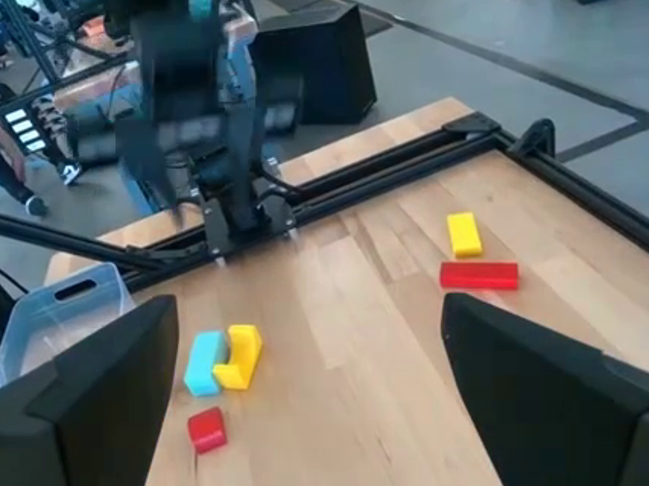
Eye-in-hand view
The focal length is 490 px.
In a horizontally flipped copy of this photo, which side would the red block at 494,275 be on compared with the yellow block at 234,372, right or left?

left

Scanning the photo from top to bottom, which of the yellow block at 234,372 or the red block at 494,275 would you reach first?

the red block

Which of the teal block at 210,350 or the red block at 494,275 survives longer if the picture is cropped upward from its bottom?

the red block

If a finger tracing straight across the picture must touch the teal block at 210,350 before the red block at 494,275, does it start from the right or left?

left

